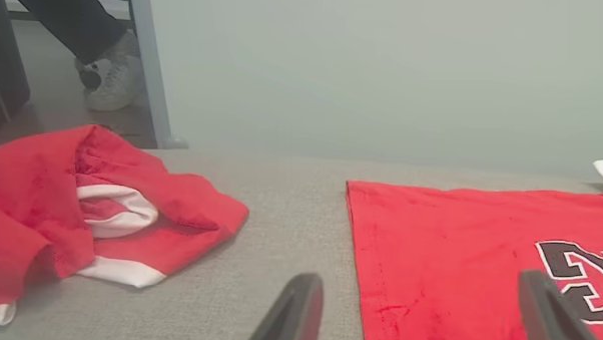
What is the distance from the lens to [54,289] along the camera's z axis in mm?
352

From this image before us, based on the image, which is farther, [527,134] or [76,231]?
[527,134]

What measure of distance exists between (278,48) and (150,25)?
197mm

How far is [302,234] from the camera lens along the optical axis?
39.2 centimetres

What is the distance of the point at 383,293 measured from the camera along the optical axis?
313 mm

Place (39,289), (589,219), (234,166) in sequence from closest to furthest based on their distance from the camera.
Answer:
(39,289) < (589,219) < (234,166)

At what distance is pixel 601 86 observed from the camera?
28.87 inches

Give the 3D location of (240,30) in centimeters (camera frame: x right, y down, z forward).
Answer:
(-8.5, -20.8, 83.7)

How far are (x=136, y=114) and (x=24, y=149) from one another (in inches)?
64.12

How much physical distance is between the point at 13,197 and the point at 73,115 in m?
1.676

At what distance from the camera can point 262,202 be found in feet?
1.458

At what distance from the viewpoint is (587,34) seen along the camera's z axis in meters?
0.710

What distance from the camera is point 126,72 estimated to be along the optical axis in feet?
6.574

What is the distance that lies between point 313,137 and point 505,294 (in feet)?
2.009

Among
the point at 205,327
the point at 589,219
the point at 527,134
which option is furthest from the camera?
the point at 527,134

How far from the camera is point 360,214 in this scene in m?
0.404

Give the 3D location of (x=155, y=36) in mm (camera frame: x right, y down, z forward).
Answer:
(-216, -200, 878)

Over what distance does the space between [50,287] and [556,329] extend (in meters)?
0.348

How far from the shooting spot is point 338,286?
329 mm

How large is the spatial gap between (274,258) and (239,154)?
0.219 meters

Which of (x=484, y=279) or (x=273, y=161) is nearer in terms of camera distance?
(x=484, y=279)

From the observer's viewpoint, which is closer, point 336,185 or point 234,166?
point 336,185

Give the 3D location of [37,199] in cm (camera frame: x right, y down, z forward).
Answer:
(-16.8, 2.2, 36.8)
